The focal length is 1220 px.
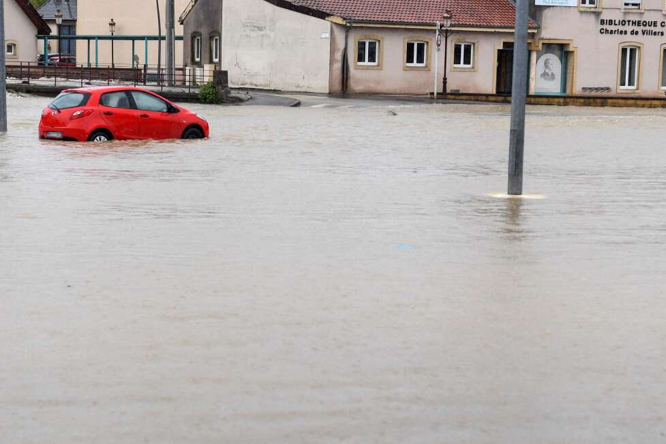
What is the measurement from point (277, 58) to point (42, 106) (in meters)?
13.4

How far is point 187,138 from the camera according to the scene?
25.6 meters

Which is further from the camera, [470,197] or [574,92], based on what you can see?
[574,92]

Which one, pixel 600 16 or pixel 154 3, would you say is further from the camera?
pixel 154 3

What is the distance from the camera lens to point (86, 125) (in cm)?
2388

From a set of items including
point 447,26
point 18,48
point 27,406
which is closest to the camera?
point 27,406

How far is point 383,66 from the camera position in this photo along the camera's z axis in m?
50.8

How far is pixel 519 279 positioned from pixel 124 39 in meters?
59.3

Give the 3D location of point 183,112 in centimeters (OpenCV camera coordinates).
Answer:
(-316, -231, 2560)

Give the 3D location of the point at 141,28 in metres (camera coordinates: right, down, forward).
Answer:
(-10.52, -10.63, 66.69)

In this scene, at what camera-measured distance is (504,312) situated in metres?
8.15

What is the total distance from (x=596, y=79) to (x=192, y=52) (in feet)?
59.9

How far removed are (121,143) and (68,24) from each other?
58197mm

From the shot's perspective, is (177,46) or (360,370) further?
(177,46)

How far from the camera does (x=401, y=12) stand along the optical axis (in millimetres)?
51451

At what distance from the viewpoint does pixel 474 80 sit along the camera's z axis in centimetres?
5187

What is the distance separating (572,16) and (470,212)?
132 feet

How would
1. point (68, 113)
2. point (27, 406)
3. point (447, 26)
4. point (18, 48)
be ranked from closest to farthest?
point (27, 406), point (68, 113), point (447, 26), point (18, 48)

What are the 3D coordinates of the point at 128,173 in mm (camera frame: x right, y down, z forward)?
(-3028, -717, 18031)

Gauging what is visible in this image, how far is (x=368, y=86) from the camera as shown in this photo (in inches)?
1995

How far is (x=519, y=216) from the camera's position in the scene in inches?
541

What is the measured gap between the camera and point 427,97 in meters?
50.2

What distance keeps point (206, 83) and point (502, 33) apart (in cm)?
1450
